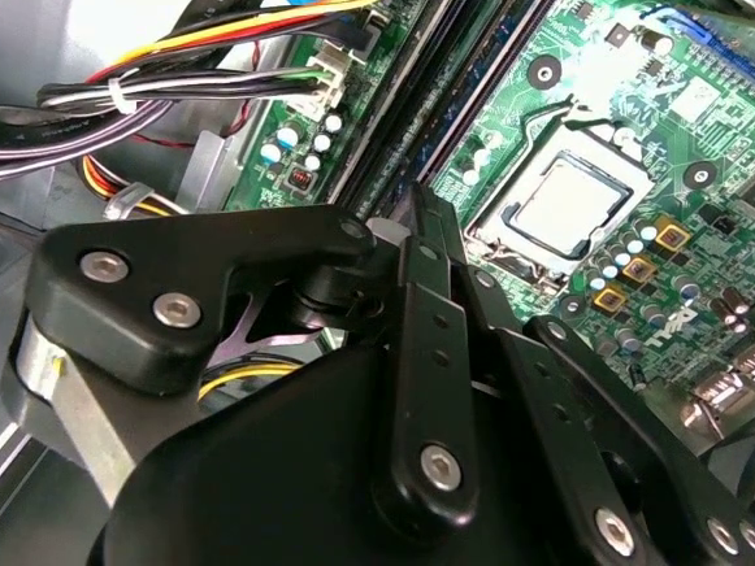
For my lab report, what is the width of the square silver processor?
6.5 cm
